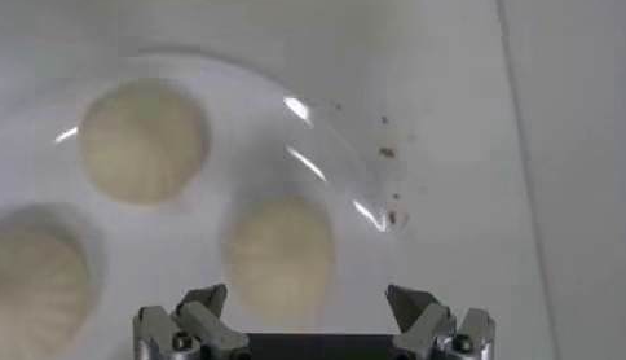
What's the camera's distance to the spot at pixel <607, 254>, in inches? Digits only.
13.8
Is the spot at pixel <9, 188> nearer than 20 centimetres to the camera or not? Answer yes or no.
No.
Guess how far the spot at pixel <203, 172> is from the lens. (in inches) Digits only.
11.9
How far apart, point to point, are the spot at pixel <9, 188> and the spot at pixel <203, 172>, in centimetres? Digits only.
12.3
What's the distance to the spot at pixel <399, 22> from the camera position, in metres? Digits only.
0.385
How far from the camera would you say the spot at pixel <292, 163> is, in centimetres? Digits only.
32.3
